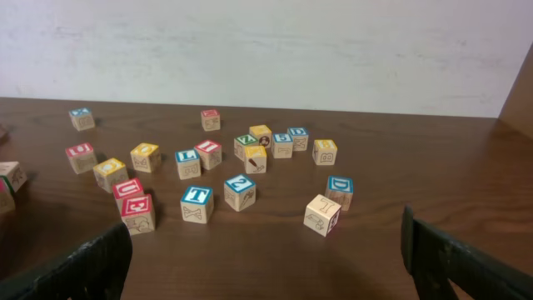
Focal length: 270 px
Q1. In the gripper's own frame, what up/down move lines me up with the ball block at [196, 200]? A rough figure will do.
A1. The up/down offset of the ball block at [196, 200] from the tool axis, in the tool frame, is 11 cm down.

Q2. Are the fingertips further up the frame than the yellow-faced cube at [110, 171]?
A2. No.

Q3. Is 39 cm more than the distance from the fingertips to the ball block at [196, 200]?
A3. Yes

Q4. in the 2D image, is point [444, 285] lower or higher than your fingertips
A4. In the 2D image, point [444, 285] appears lower than the fingertips.

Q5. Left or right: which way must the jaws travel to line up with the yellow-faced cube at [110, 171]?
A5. Left!

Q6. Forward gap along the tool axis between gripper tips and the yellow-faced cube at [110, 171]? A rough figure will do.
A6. The yellow-faced cube at [110, 171]: 23 cm.

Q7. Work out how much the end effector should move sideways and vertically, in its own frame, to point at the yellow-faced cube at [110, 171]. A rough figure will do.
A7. It's 20 cm left and 10 cm down in the gripper's frame.

